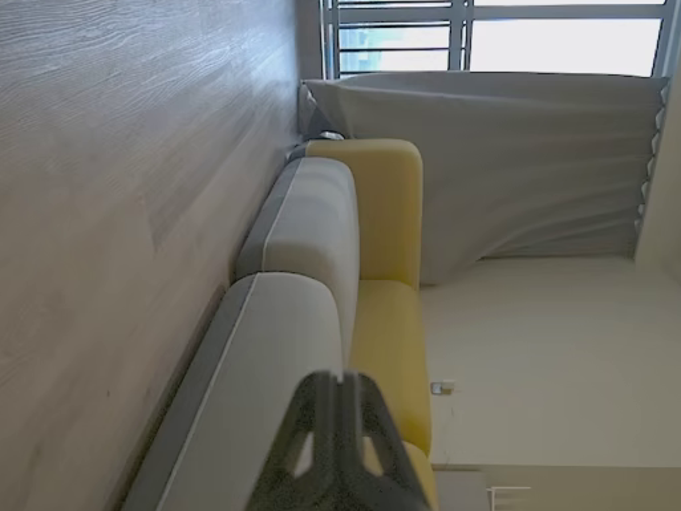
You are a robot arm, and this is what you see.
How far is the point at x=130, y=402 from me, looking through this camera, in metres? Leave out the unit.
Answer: 1.240
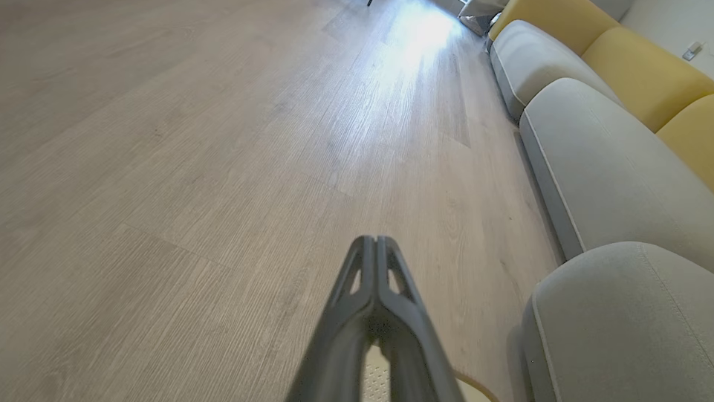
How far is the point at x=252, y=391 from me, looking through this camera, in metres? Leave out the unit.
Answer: 0.491
